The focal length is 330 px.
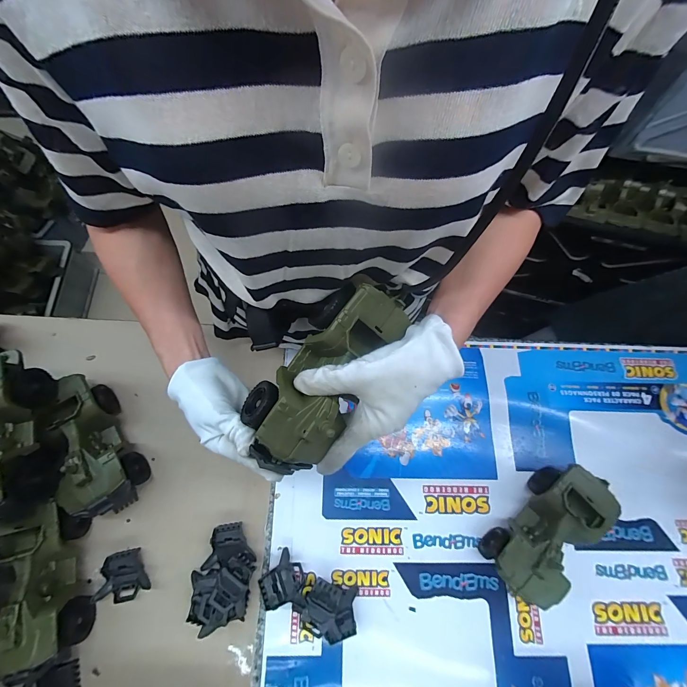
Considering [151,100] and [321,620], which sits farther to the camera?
[321,620]

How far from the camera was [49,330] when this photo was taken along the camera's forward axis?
20.43 inches

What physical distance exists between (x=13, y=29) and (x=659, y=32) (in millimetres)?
335

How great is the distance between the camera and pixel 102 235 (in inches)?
12.64

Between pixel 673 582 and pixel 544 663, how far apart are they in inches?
8.52

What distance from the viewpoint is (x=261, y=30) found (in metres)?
0.14

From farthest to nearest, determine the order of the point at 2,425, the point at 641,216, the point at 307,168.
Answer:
the point at 641,216, the point at 2,425, the point at 307,168

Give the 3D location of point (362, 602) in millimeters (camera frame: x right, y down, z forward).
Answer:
(25, 339, 426)

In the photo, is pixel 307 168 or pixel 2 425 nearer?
pixel 307 168

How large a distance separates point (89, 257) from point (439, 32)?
5.054 feet

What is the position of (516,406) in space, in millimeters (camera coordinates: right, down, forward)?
(274, 100, 516)

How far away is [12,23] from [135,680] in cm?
62.0

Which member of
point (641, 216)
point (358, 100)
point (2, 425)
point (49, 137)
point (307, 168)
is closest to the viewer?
point (358, 100)

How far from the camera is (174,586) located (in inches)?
16.75

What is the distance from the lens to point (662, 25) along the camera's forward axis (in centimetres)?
17.3

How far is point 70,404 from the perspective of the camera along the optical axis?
42.8 centimetres

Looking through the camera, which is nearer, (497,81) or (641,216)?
(497,81)

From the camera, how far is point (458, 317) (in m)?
0.29

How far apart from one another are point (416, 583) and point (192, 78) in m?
0.56

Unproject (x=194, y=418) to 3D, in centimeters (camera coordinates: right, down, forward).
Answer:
(-14.7, 7.4, 32.2)

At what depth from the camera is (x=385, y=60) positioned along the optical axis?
14.4cm

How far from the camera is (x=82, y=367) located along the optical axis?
0.50 m

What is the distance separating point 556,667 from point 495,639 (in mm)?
80
